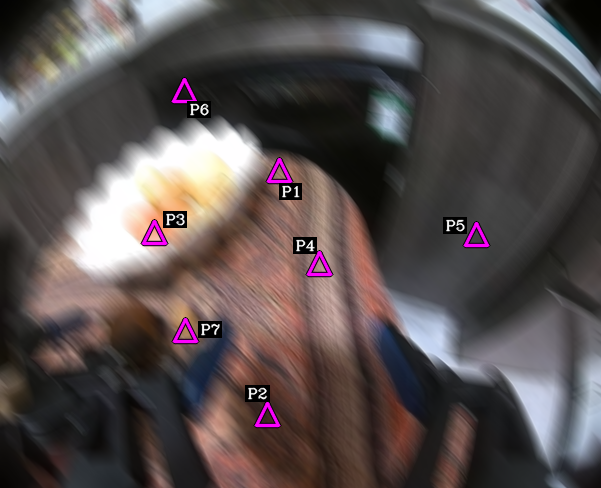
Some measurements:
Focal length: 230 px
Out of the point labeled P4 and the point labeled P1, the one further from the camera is the point labeled P1.
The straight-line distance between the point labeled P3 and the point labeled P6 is 14.1 inches.
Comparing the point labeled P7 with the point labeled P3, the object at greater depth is the point labeled P3.
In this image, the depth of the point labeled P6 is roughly 13.8 inches.
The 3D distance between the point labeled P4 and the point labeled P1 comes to 7.0 inches.
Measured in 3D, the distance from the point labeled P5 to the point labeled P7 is 19.3 inches.
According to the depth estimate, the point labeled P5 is 14.1 inches from the camera.
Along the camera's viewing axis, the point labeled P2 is 5.7 inches out.
